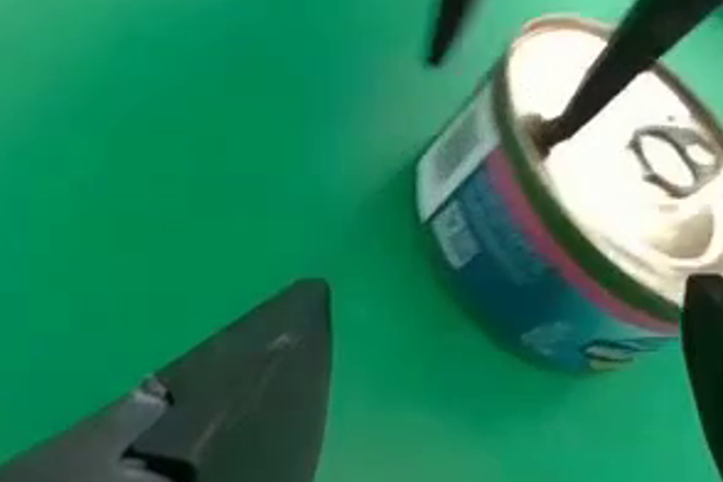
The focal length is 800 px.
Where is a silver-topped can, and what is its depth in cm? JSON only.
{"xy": [574, 232], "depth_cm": 16.6}
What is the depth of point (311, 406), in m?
0.095
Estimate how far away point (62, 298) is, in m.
0.142
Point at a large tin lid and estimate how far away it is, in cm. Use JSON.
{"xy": [650, 183], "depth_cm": 18.8}
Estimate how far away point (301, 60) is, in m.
0.215
